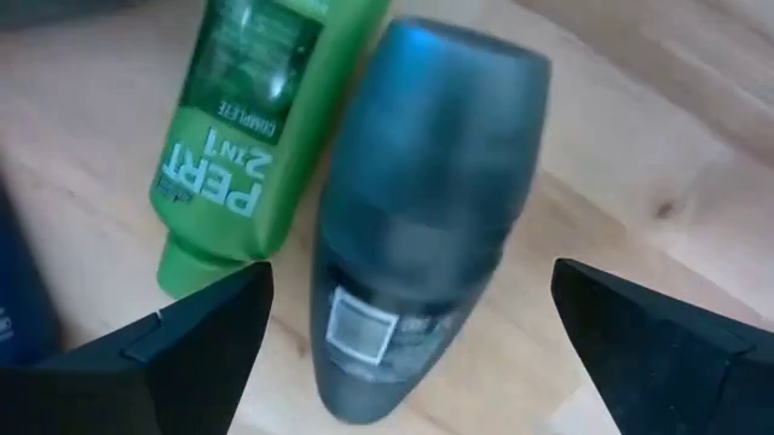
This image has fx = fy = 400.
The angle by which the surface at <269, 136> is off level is 11 deg.
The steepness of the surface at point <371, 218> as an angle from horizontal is 19 deg.
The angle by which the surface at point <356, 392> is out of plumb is 72 deg.
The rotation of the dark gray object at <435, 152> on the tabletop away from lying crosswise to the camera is 75 deg.
